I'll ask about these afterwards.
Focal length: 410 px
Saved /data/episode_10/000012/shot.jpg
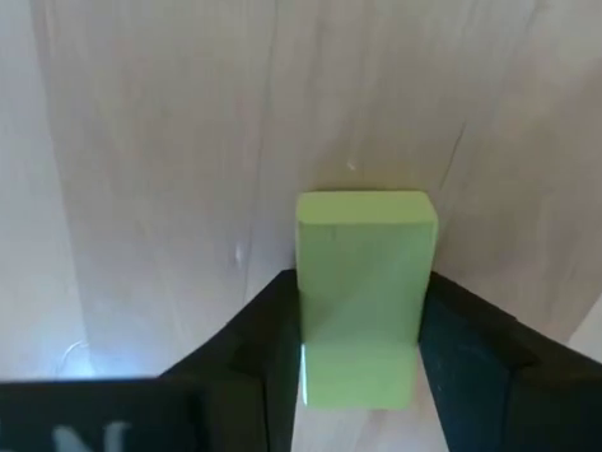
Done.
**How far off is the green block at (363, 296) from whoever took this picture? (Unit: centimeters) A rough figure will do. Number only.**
9

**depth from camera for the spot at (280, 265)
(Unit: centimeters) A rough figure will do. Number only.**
10

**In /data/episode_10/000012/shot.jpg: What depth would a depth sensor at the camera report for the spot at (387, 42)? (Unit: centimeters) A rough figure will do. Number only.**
7

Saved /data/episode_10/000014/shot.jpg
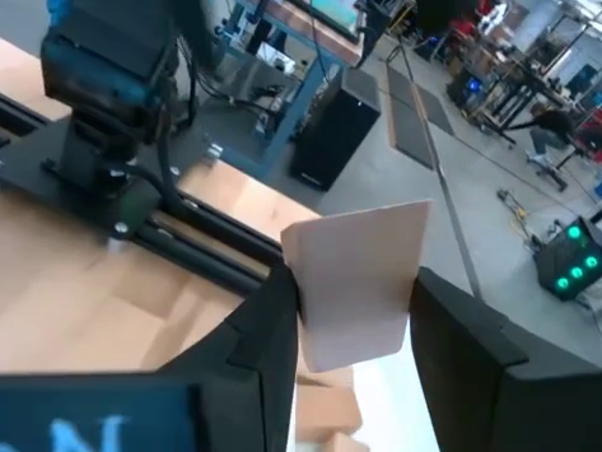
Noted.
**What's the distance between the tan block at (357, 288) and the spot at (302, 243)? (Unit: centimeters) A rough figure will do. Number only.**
2

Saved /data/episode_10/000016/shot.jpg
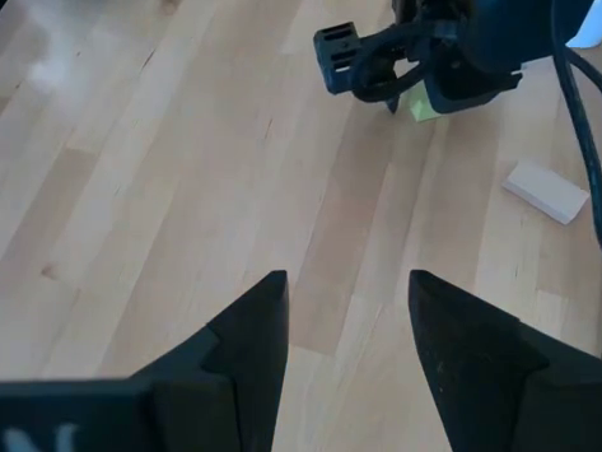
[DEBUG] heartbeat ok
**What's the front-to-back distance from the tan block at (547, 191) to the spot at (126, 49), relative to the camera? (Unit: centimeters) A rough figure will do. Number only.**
13

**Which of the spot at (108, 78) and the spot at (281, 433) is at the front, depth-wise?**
spot at (281, 433)

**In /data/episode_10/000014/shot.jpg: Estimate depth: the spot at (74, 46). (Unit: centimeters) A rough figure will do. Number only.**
26

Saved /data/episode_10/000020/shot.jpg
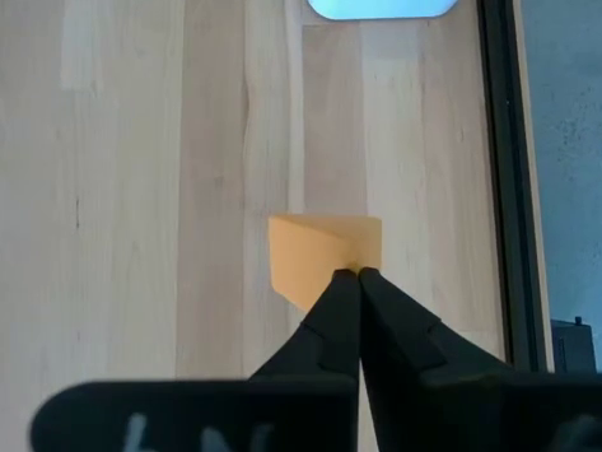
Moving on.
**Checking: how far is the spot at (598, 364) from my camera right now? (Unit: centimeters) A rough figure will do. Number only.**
109

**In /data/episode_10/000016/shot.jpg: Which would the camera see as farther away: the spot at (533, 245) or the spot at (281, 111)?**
spot at (281, 111)

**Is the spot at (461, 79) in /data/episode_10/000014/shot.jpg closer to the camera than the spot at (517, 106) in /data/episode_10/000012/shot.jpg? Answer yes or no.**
no

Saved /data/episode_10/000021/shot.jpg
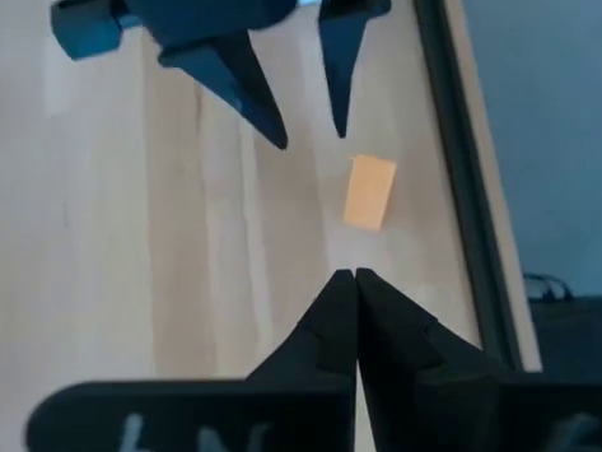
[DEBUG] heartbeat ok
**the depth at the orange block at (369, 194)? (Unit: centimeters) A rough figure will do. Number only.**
32

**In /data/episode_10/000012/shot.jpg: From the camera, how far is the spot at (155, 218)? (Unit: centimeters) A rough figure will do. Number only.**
10

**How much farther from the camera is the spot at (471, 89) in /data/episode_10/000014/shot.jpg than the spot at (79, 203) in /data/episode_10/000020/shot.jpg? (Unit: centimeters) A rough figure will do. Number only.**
505

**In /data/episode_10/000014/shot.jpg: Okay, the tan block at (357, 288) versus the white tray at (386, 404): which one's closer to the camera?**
tan block

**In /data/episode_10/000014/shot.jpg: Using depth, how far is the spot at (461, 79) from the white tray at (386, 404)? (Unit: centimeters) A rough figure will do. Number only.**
590

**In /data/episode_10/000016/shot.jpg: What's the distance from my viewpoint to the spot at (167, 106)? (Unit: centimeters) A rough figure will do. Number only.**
44

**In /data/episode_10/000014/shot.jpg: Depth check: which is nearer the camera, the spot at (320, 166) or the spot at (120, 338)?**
spot at (120, 338)

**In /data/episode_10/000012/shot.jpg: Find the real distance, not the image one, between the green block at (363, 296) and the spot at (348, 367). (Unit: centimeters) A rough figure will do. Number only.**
2

